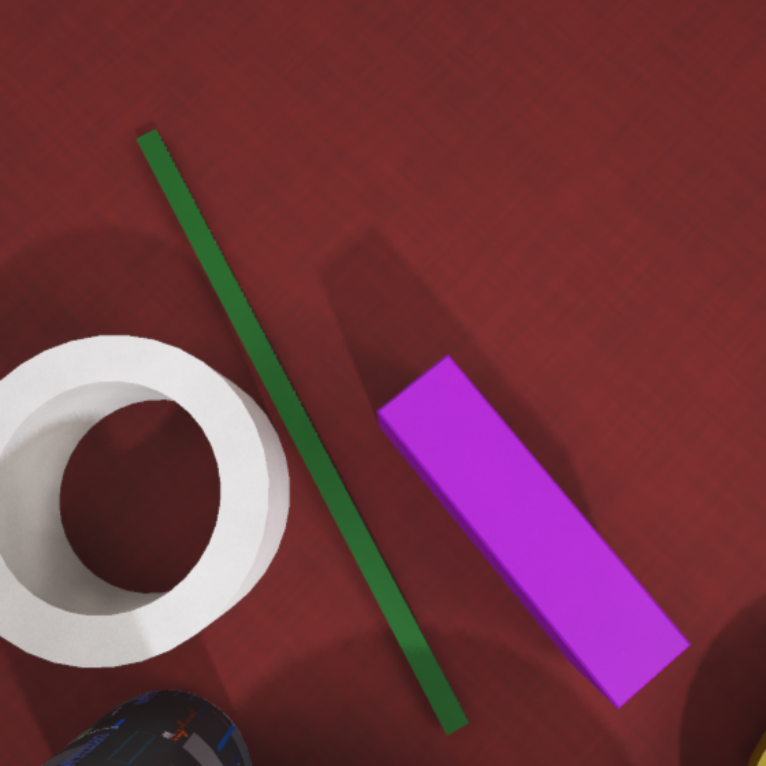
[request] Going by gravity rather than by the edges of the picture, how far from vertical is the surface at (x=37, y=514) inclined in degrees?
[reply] 0 deg
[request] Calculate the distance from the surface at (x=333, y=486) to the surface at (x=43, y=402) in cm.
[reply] 10.6 cm
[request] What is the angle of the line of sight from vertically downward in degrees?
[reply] 9 deg
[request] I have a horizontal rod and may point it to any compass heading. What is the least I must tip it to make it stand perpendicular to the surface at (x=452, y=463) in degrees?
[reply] 90 deg
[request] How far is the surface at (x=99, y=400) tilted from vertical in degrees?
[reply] 0 deg
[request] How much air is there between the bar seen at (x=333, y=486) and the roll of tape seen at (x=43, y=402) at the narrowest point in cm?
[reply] 0.5 cm
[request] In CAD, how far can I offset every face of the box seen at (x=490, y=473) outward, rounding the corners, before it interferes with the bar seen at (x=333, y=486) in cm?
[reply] 2.3 cm
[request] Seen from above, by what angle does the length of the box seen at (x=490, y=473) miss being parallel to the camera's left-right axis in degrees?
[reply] 51 deg
